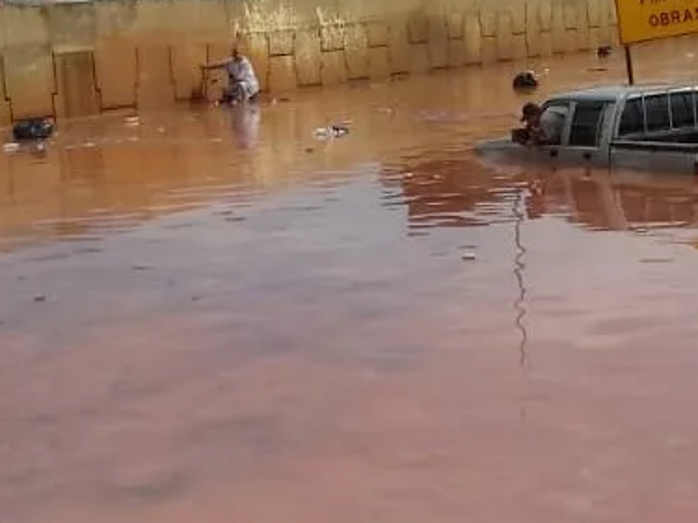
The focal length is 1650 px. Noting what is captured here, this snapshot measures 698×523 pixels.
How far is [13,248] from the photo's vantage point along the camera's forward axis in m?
18.7

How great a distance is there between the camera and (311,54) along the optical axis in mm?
43473

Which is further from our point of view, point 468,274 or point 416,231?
point 416,231

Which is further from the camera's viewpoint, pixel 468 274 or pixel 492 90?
pixel 492 90

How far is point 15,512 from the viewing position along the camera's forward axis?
9.05 meters

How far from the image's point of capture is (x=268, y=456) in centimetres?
980

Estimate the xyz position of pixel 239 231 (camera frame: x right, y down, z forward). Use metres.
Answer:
(-1.24, -0.34, 19.10)

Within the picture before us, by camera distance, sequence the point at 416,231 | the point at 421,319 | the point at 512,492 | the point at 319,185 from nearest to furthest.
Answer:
the point at 512,492
the point at 421,319
the point at 416,231
the point at 319,185

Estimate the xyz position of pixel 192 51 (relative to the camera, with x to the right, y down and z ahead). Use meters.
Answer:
(-3.67, -4.99, 39.75)

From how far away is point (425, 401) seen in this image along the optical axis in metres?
10.8

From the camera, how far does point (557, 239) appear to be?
17.3m

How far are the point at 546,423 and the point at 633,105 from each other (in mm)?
11893

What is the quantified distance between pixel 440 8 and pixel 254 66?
28.9 ft

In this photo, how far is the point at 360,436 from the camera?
10110mm

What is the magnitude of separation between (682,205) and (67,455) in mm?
10349

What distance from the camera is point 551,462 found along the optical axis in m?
9.32

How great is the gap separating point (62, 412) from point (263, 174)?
1450cm

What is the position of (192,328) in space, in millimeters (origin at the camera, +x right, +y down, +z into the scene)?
(-1259, 545, 13641)

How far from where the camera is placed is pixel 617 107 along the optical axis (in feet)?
70.2

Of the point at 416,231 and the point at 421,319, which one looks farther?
the point at 416,231

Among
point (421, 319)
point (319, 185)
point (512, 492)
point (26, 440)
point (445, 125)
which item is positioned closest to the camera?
point (512, 492)

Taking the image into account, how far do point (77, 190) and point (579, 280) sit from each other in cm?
1116

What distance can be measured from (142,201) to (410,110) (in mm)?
15388
